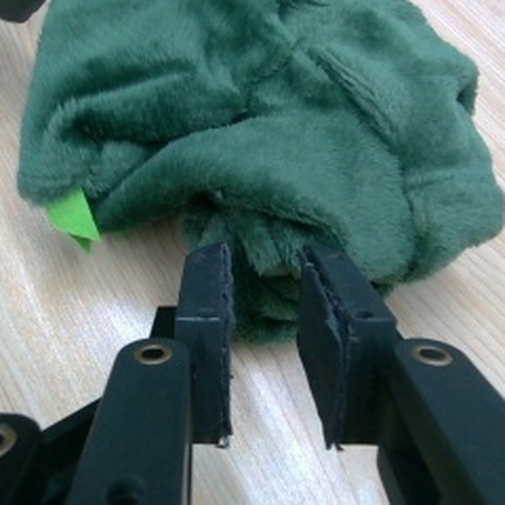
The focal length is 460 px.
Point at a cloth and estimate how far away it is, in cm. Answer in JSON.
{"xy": [264, 116], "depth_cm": 13.6}
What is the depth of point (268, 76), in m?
0.14
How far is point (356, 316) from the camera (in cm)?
7.2
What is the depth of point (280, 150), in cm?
12.8
